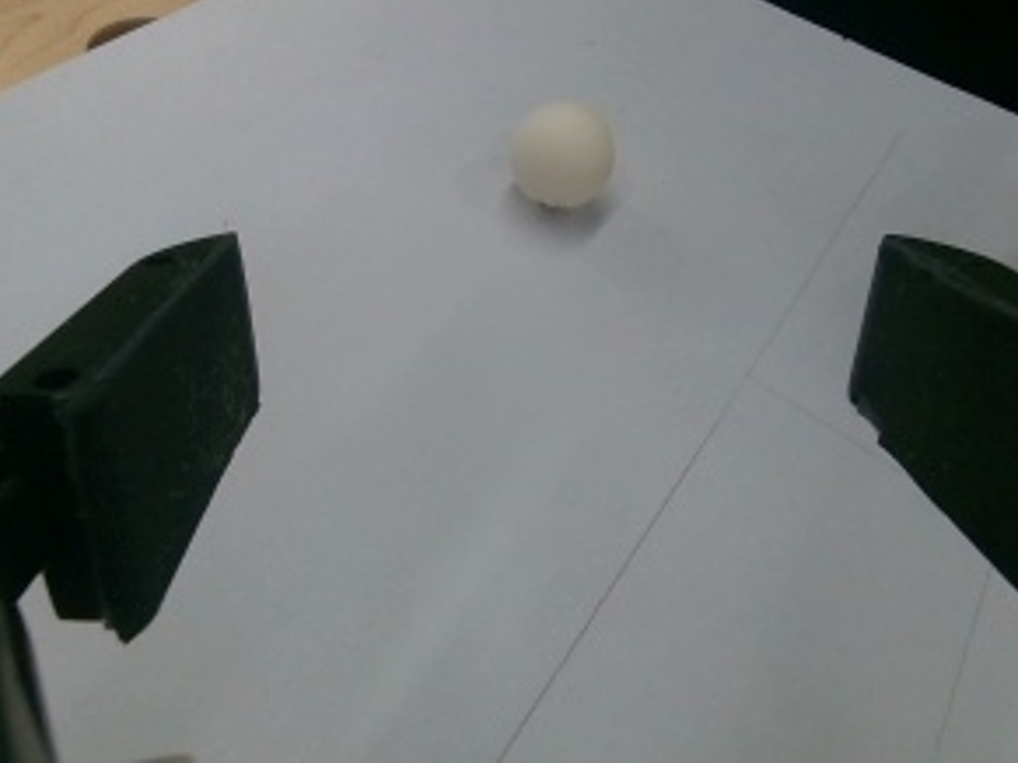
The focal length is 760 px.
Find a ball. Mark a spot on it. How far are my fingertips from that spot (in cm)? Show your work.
Where the fingertips would meet: pixel (539, 310), depth ≈ 10.8 cm
Ball: pixel (564, 152), depth ≈ 27.5 cm
Ahead = object depth - fingertip depth = 27.5 - 10.8 = 16.7 cm
Right of the fingertips ≈ 1.6 cm
Down from the fingertips ≈ -6.4 cm
Distance = √(ahead² + right² + down²) = √(16.7² + 1.6² + (-6.4)²) = 18.0 cm
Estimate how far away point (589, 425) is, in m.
0.245
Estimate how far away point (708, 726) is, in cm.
19.4
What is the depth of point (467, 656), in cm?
19.6
